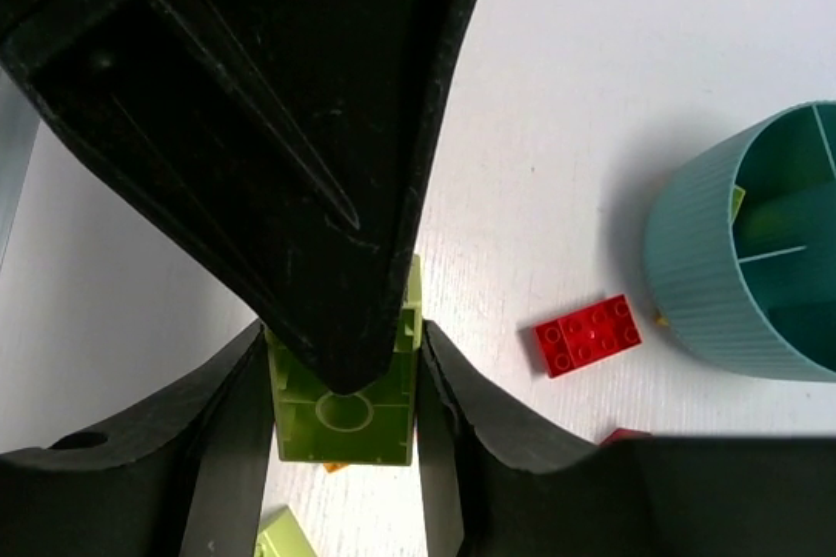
Question: Would a move to the left bring the gripper in line with the yellow-green lego at 285,556? (Y/N)
Answer: Y

